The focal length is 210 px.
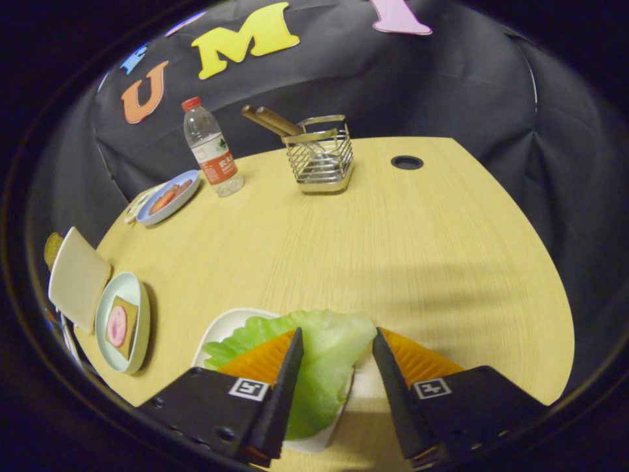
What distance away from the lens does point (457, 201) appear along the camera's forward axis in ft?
0.74

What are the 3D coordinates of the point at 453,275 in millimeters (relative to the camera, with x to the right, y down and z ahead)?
(126, 41, 160)

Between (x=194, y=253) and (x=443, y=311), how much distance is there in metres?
0.32

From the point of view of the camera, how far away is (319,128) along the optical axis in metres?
0.55

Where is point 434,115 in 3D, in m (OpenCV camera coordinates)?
(0.328, -0.409, 0.436)

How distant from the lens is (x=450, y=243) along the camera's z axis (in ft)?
0.61

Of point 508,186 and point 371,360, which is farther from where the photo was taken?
point 508,186

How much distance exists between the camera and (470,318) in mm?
123

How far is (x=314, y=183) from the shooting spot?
0.29 m

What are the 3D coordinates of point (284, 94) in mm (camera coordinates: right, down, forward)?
(-105, -465, 466)

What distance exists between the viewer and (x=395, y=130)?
0.51m

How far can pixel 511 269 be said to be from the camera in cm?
13.9

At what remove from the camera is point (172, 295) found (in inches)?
8.72

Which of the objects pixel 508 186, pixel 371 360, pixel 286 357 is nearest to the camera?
pixel 286 357

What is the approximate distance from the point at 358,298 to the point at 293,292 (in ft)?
0.20

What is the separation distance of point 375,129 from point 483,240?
503 millimetres

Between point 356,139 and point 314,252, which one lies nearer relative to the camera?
point 314,252

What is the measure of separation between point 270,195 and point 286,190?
28 millimetres

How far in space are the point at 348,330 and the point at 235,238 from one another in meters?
0.21

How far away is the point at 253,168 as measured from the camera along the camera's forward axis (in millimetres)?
452

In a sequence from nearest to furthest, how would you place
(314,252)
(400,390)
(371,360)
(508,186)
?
(400,390) < (371,360) < (314,252) < (508,186)

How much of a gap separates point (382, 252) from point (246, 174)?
0.37 m

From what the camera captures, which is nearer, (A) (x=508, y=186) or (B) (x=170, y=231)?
(B) (x=170, y=231)
